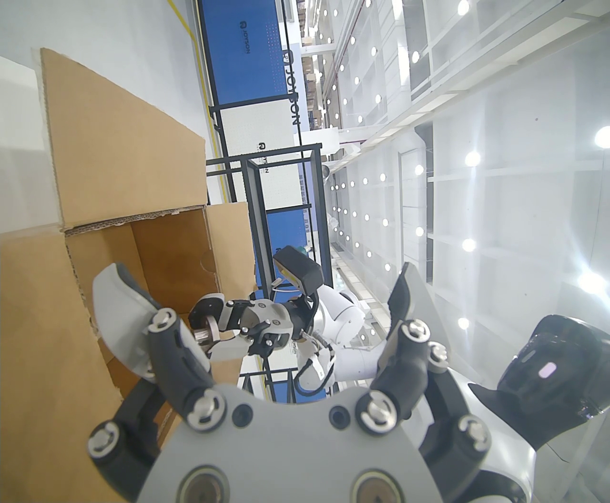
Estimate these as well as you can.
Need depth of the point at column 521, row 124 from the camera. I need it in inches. 118.9
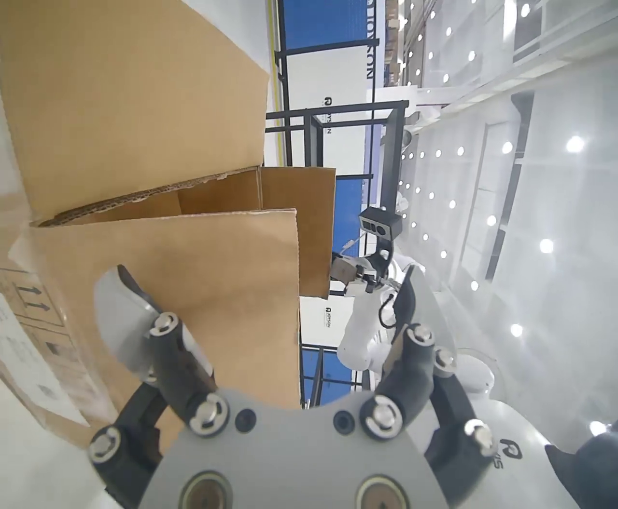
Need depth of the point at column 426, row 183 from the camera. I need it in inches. 252.2
